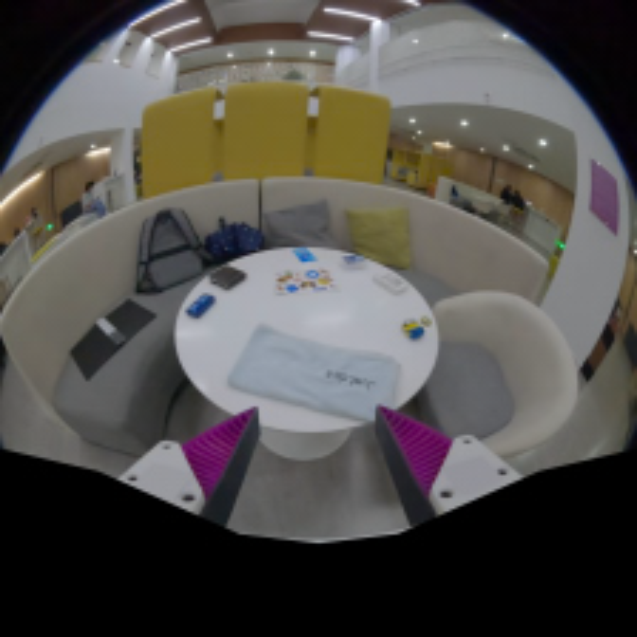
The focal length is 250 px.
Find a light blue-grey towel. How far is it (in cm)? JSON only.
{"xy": [311, 365], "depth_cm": 58.1}
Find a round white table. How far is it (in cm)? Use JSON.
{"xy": [223, 322], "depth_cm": 68.4}
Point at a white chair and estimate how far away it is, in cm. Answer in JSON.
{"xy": [516, 356], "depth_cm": 79.7}
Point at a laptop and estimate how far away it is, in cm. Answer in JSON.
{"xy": [115, 339], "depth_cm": 83.9}
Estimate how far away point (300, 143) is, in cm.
138.0
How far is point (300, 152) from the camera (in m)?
1.42
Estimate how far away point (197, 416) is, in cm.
107.2
